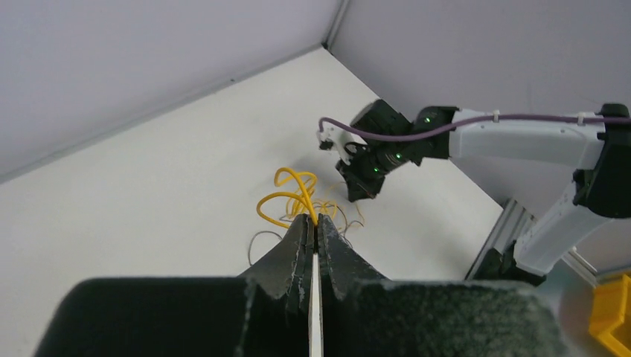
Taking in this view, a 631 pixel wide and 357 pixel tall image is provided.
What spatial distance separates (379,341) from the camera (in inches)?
1.09

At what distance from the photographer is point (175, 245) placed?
22.11 inches

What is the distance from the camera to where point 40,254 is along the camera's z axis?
48.5 cm

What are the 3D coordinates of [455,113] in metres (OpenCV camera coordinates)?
(0.211, -0.110, 0.495)

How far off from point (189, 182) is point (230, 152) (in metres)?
0.115

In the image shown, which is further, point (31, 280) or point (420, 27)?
point (420, 27)

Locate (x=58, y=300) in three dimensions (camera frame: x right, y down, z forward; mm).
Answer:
(-388, 174, 461)

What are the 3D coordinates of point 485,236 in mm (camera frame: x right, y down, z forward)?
(423, 135, 806)

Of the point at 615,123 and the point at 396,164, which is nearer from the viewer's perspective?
the point at 615,123

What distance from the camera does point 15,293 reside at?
45.1 cm

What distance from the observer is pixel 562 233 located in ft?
1.571

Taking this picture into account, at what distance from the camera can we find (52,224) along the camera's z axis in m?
0.512

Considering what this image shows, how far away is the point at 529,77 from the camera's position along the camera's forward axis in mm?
722

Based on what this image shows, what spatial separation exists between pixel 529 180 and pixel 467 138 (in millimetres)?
535

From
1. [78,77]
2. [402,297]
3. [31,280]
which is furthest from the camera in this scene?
[78,77]

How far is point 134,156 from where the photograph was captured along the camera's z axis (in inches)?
24.43

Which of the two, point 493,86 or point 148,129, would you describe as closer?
point 148,129

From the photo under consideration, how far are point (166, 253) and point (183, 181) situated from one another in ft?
0.484

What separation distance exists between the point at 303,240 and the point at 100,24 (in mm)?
576

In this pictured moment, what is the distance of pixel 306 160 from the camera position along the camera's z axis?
2.473 feet

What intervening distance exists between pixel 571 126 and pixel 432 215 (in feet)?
1.401

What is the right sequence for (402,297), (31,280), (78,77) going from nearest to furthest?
(402,297) → (31,280) → (78,77)

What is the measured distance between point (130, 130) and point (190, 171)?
153mm
